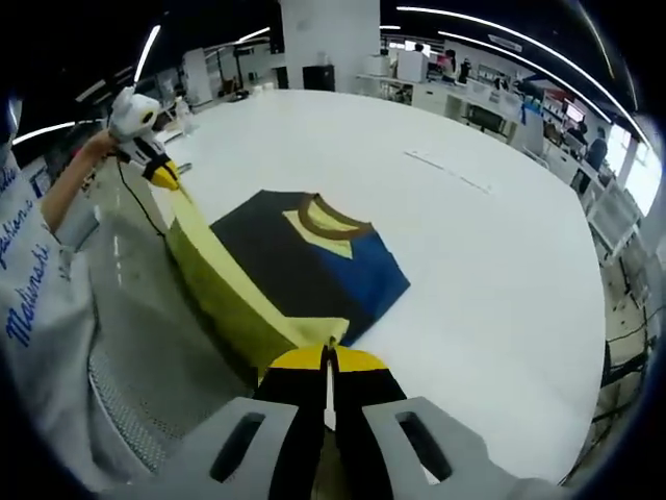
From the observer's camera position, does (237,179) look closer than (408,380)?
No

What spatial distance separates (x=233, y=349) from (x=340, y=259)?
7.43 inches

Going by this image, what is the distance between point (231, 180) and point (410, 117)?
76.4 centimetres

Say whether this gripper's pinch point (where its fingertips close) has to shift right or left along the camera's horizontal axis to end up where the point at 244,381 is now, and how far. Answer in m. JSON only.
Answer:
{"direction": "left", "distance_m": 0.108}

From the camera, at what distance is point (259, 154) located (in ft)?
1.836

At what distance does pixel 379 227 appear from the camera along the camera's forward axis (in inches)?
14.12

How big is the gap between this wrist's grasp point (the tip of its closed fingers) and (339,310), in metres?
0.137

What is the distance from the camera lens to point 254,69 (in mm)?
3890

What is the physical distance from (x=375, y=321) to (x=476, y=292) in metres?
0.164

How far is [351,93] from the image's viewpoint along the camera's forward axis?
7.657 feet

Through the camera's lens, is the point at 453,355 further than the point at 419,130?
No

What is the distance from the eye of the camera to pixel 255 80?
4.161 m

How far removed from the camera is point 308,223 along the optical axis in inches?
14.38

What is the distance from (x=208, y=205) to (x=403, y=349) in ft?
1.491

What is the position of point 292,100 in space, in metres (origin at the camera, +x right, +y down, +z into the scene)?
(-0.211, -0.843, 1.026)

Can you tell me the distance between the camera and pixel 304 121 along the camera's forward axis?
0.731 meters

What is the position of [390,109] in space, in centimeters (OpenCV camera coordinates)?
(27.8, -64.3, 83.8)

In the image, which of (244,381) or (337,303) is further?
(337,303)

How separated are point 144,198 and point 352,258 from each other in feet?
2.127

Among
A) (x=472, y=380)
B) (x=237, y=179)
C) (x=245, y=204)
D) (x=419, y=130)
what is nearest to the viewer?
(x=472, y=380)

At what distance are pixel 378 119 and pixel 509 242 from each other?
658mm

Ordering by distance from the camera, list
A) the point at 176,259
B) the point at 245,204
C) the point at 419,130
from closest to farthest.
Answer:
1. the point at 176,259
2. the point at 245,204
3. the point at 419,130

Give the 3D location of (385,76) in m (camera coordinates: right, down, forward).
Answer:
(0.635, -1.992, 1.895)

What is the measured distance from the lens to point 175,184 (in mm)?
280

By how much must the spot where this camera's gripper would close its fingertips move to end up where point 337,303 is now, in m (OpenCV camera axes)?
(-0.002, 0.012, 0.142)

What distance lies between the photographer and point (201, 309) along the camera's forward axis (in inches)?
10.27

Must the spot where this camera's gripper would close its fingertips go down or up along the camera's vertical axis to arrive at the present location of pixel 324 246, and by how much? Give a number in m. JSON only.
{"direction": "up", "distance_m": 0.061}
